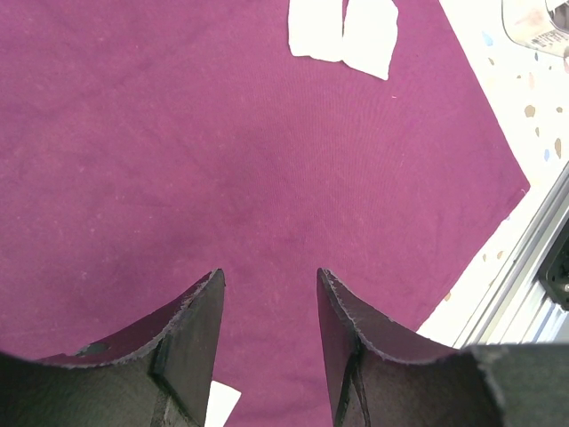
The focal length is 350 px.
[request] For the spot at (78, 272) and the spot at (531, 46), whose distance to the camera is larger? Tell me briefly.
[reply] It would be the spot at (531, 46).
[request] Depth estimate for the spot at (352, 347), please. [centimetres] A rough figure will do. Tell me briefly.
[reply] The spot at (352, 347) sits about 7 cm away.
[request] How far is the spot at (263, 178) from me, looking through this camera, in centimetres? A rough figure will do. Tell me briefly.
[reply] 26 cm.
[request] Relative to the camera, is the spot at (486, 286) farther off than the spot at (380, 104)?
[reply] Yes
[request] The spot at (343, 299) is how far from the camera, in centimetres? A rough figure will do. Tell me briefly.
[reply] I'd say 11 cm.
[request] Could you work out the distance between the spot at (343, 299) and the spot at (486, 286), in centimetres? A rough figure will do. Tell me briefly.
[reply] approx 33 cm
